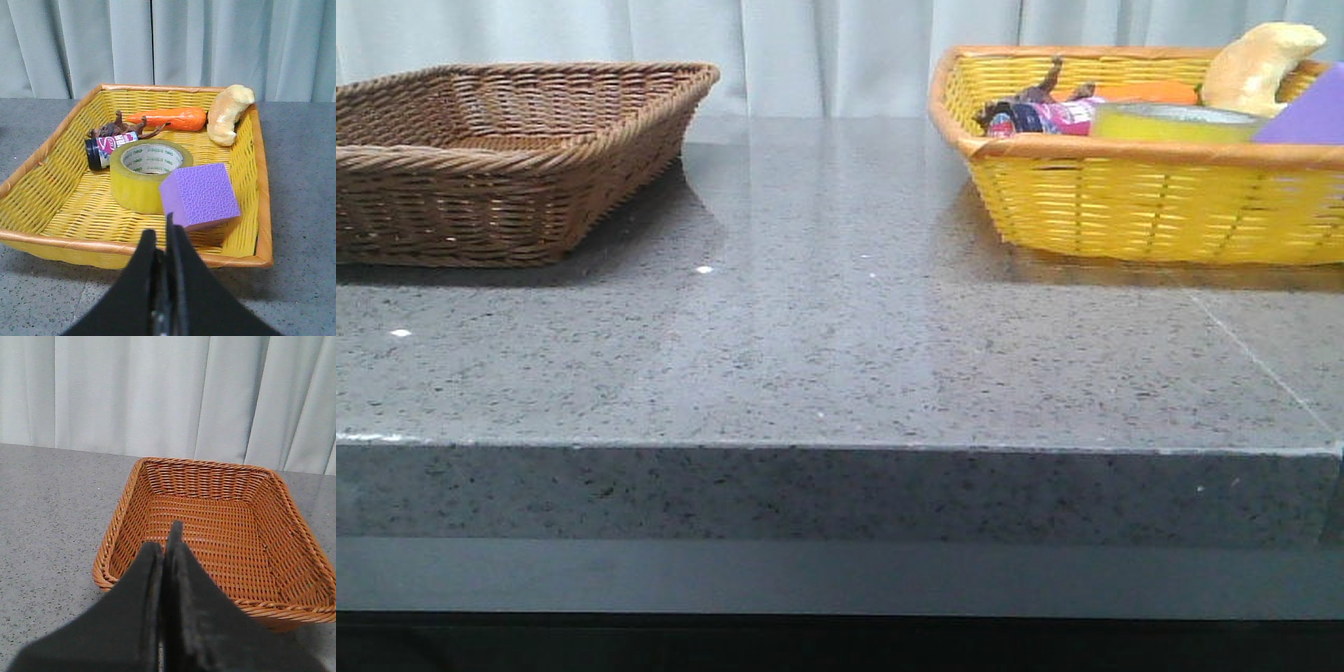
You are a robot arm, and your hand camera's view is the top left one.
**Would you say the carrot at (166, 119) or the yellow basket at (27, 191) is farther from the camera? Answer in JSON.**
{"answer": "carrot"}

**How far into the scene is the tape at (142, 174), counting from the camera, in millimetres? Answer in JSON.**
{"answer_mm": 418}

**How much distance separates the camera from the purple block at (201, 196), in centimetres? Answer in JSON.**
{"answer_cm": 35.6}

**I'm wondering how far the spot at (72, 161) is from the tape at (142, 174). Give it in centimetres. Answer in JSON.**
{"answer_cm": 13.8}

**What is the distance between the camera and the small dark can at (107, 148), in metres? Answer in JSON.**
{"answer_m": 0.497}

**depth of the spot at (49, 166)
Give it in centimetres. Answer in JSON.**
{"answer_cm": 46.0}

